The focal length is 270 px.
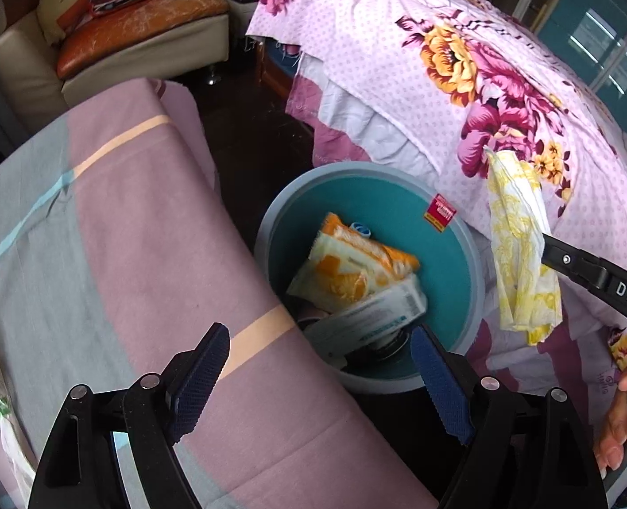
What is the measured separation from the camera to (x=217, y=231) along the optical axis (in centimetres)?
16.8

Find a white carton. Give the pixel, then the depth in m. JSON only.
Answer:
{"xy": [379, 313], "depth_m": 0.271}

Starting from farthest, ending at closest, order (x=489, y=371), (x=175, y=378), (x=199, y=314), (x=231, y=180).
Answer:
(x=231, y=180) > (x=489, y=371) > (x=199, y=314) > (x=175, y=378)

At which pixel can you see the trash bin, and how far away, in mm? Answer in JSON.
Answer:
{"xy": [470, 244], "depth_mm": 265}

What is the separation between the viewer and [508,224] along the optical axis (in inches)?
5.59

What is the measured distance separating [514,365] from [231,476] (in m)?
0.496

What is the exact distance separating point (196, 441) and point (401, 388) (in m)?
0.158

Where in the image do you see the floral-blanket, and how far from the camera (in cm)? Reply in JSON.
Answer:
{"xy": [481, 80], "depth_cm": 22.1}

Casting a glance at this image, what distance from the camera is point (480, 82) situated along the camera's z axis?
223 millimetres

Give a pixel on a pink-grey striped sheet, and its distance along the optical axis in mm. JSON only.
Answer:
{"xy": [127, 235], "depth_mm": 154}

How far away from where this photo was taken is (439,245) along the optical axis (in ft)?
1.005

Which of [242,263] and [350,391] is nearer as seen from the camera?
[242,263]

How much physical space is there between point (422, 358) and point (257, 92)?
1.173 m

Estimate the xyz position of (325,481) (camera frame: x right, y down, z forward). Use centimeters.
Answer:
(0.6, 13.3, 11.8)

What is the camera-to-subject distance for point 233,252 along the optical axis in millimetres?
165

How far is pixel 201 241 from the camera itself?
6.38 inches

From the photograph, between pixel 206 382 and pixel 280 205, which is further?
pixel 280 205

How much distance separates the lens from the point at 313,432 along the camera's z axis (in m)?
0.130

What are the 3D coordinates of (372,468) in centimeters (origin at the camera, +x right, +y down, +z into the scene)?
(3.5, 13.0, 12.4)

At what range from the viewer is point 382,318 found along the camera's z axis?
0.271 meters

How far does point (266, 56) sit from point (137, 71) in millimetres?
484
